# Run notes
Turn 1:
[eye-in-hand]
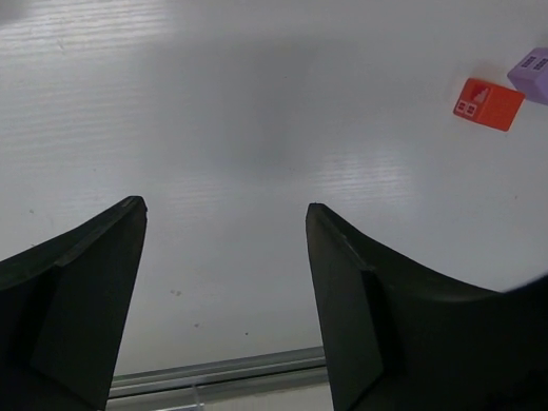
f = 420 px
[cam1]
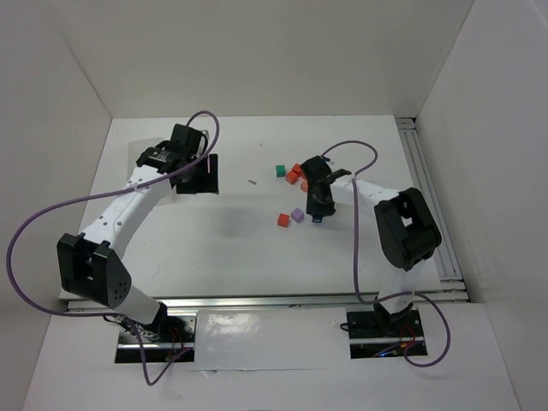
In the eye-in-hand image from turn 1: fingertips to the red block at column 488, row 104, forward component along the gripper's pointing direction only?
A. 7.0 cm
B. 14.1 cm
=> B
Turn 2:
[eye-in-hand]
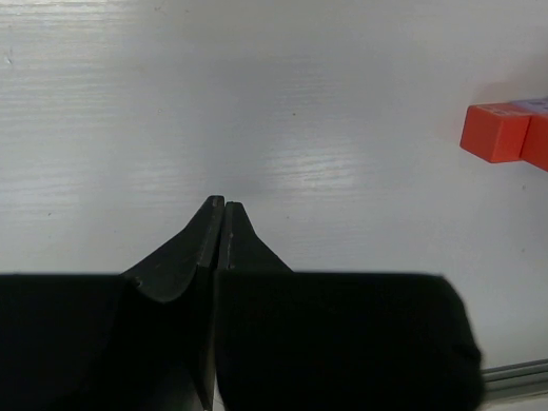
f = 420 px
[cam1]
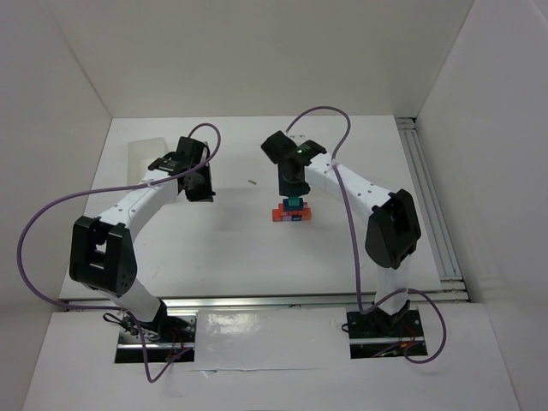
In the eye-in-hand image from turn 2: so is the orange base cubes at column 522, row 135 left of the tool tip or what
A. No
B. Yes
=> A
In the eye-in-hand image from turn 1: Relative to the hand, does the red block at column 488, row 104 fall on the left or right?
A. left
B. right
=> B
